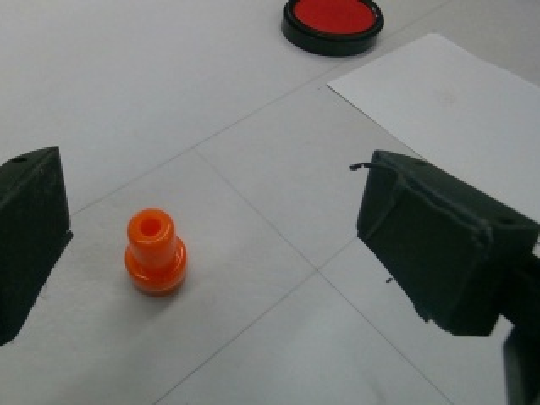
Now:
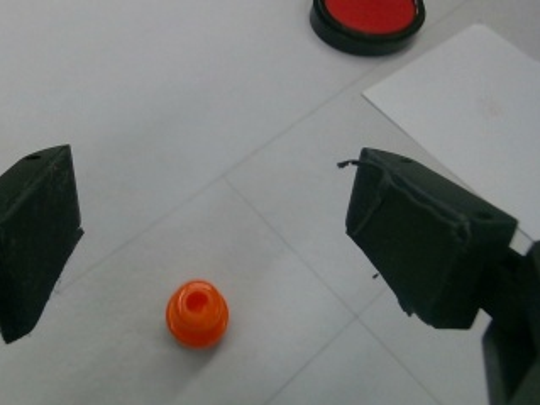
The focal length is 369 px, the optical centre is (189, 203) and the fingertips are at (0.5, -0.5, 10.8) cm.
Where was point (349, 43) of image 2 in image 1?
[315, 42]
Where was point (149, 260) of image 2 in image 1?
[116, 216]
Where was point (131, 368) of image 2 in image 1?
[87, 312]
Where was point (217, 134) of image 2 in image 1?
[189, 114]
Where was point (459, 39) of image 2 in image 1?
[417, 44]
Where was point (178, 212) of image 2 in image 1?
[148, 177]
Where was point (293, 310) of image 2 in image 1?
[255, 263]
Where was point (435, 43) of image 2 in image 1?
[395, 47]
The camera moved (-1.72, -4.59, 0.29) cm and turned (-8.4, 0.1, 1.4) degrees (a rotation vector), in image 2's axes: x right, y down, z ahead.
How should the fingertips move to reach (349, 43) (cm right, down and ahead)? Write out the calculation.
In image 1: (315, 42)
Lens distortion: small
Without the rotation = (315, 42) rotated by (8.4, -0.1, -1.4) degrees = (319, -31)
Disparity in y = -31 - 43 = -74 px
Pixels from centre = -31 - 203 = -234 px
Depth = (focal length * move down - pixels from centre * move ahead) / disparity = (369 * (-4.59) - (-234) * 0.29) / (-74) = (-1693.71 - (-67.86)) / (-74) = -1625.85 / (-74) = 22.0 cm
Right of the camera = (x - centre x) * depth / focal length = (349 - 189) * 22.0 / 369 = 9.5 cm
Down from the camera = (y - centre y) * depth / focal length = (43 - 203) * 22.0 / 369 = -9.5 cm
Offset = (right, down, depth) - fingertips = (9.5, -9.5, 22.0) - (0.5, -0.5, 10.8) = (9.0, -9.0, 11.2) cm
Between the fingers? no
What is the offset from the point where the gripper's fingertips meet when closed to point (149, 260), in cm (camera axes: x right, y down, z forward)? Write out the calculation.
In image 1: (116, 216)
Lens distortion: small
Without the rotation = (116, 216) rotated by (8.4, -0.1, -1.4) degrees = (115, 164)
Disparity in y = 164 - 260 = -96 px
Pixels from centre = 164 - 203 = -39 px
Depth = (focal length * move down - pixels from centre * move ahead) / disparity = (369 * (-4.59) - (-39) * 0.29) / (-96) = (-1693.71 - (-11.31)) / (-96) = -1682.4 / (-96) = 17.5 cm
Right of the camera = (x - centre x) * depth / focal length = (149 - 189) * 17.5 / 369 = -1.9 cm
Down from the camera = (y - centre y) * depth / focal length = (260 - 203) * 17.5 / 369 = 2.7 cm
Offset = (right, down, depth) - fingertips = (-1.9, 2.7, 17.5) - (0.5, -0.5, 10.8) = (-2.4, 3.2, 6.7) cm
Between the fingers? no
